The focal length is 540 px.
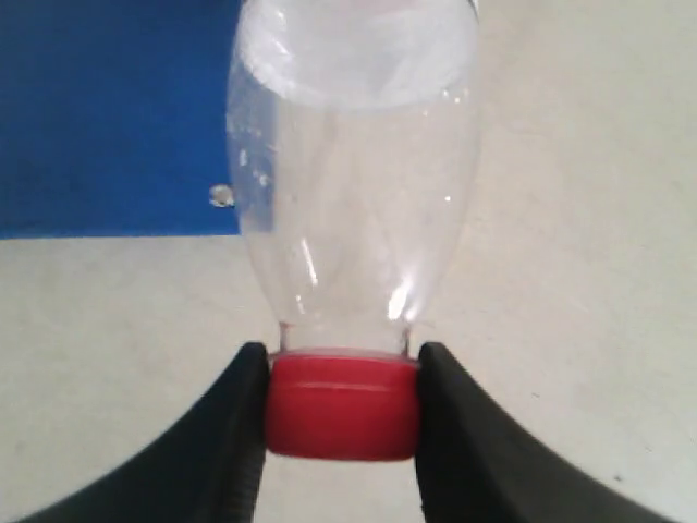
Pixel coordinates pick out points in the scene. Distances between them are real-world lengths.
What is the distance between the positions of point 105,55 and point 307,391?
0.480 ft

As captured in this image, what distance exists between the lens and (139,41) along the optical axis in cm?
18.5

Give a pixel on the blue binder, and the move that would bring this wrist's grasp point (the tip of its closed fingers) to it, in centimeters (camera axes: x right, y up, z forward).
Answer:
[108,120], offset (-8.0, 7.2, 6.2)

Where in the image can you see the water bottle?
(350,206)

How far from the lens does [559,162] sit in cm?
23.2

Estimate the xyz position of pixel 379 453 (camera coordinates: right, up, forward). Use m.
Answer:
(0.005, -0.030, 0.075)

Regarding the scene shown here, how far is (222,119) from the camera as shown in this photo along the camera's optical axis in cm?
19.0

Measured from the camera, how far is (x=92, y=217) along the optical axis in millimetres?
180

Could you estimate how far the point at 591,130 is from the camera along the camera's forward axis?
0.235m

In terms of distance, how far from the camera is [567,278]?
23.4cm

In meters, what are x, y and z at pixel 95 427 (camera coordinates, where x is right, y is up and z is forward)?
(-0.092, -0.069, 0.197)

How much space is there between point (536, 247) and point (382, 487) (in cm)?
18.4

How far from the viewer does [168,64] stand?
187mm

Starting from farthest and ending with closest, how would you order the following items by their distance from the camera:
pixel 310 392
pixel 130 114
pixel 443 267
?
pixel 443 267 → pixel 130 114 → pixel 310 392

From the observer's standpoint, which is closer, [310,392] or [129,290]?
[310,392]

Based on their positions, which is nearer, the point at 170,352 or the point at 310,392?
the point at 310,392

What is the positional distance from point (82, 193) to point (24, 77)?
0.138 ft

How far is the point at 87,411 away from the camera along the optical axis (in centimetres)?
19.7

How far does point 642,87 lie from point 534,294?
0.341 feet
